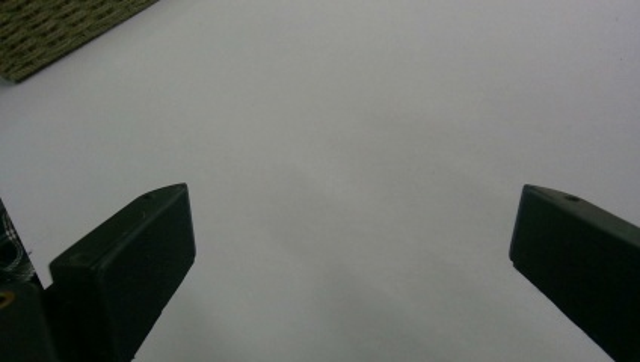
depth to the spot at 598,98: 21.4 cm.
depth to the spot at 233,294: 18.6 cm.
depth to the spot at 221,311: 18.2 cm.
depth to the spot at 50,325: 5.4 cm.
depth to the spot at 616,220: 7.1 cm.
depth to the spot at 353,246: 19.0 cm.
